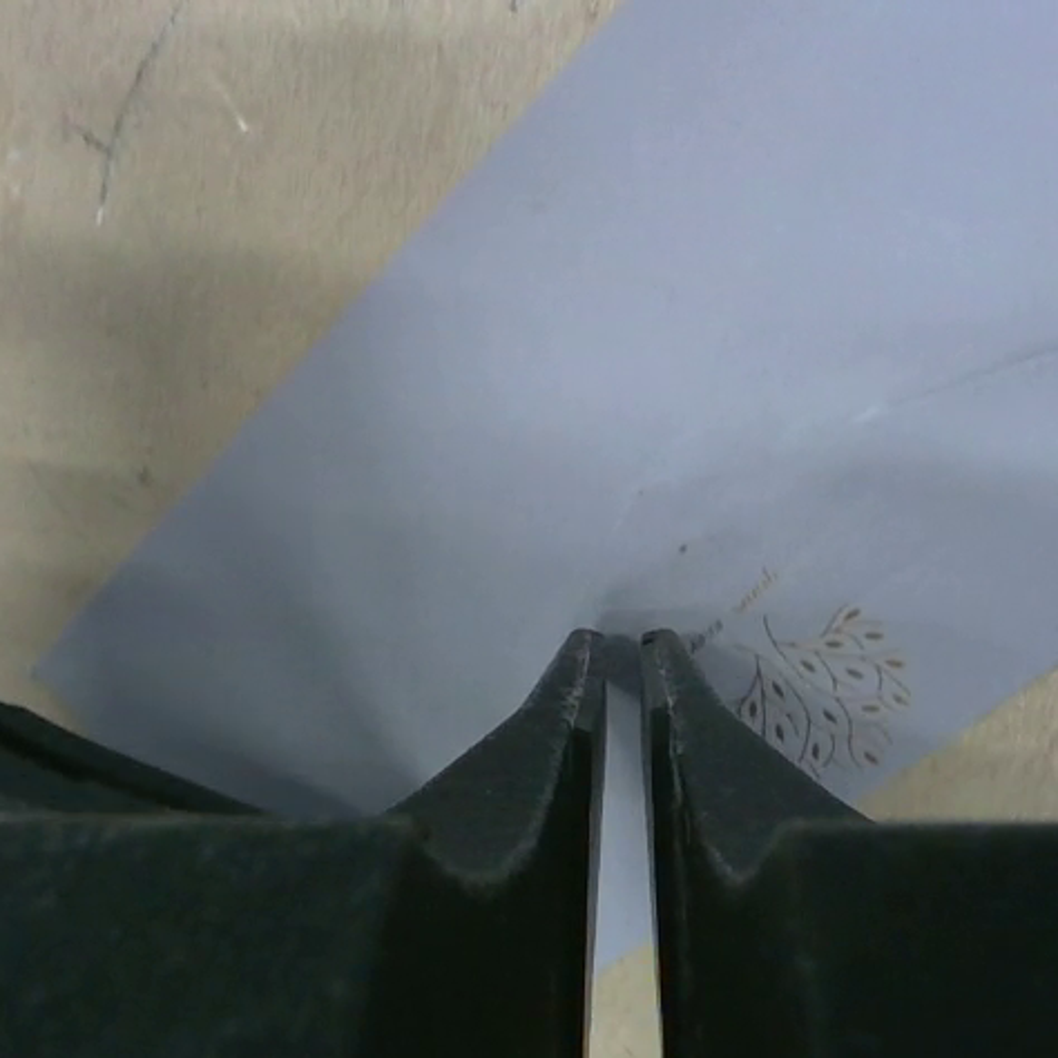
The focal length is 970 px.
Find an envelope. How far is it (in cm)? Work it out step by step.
Position in the image: (914, 300)
Edge pixels: (554, 86), (979, 714)
Apparent size = sqrt((979 - 554)**2 + (714 - 86)**2) = 758 px
Real size ~ 11.1 cm
Depth = focal length * real size / apparent size = 970 * 11.1 / 758 = 14.2 cm
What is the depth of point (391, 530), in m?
0.159
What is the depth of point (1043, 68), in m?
0.123
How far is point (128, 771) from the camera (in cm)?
13.7
